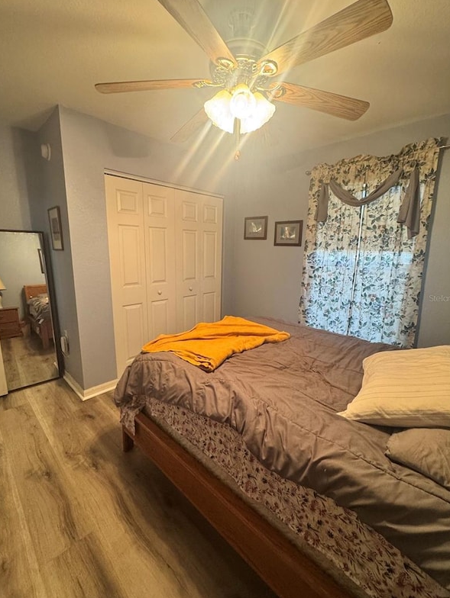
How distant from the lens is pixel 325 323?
9.16 ft

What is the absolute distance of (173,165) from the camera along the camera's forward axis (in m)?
2.71

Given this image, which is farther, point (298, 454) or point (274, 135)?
point (274, 135)

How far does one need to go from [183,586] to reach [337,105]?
2381mm

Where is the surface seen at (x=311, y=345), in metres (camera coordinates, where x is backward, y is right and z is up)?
(-1.88, 0.63, -0.34)

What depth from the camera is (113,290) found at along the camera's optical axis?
8.09 feet

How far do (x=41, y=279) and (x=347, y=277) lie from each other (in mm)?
3054

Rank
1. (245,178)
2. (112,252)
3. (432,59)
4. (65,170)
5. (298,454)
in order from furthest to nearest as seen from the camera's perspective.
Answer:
(245,178) → (112,252) → (65,170) → (432,59) → (298,454)

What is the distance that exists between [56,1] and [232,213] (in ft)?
8.29

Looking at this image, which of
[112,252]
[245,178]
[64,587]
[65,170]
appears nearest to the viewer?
[64,587]

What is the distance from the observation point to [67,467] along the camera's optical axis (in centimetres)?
165

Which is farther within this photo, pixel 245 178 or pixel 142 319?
pixel 245 178

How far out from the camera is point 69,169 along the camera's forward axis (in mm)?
2054

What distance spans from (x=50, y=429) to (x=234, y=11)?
281cm

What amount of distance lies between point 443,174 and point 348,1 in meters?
1.52

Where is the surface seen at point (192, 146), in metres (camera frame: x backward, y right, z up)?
(-2.74, -0.35, 1.63)

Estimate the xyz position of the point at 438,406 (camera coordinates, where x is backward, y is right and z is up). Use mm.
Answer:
(-896, 739, -373)

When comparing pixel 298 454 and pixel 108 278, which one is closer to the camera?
pixel 298 454

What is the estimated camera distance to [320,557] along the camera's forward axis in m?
0.92

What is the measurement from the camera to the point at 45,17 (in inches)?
48.1

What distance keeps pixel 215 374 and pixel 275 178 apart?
2584 mm

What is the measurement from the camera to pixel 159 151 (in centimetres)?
259

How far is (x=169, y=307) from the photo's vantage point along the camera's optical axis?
2970 millimetres
